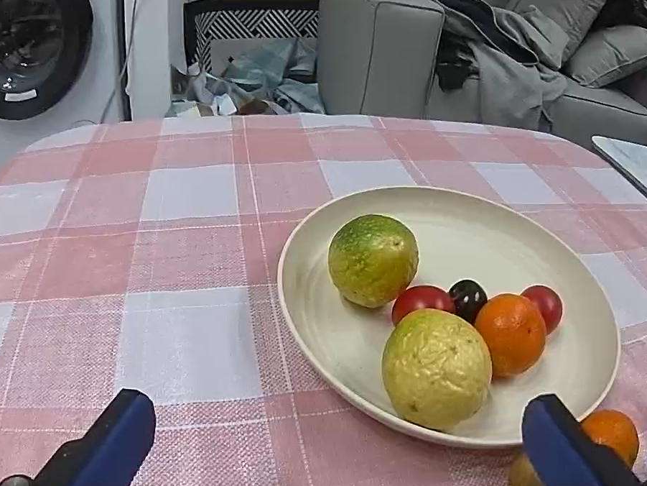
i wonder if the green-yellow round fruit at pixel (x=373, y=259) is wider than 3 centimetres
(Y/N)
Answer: Y
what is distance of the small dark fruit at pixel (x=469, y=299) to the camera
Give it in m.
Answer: Roughly 0.225 metres from the viewpoint.
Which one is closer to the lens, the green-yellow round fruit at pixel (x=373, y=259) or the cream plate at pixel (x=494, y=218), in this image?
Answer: The green-yellow round fruit is the nearer one.
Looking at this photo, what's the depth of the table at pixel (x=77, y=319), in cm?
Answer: It's 21.5 centimetres away.
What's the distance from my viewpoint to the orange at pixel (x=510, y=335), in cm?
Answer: That's 19.4 centimetres.
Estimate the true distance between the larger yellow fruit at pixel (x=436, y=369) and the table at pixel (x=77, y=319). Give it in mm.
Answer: roughly 190 millimetres
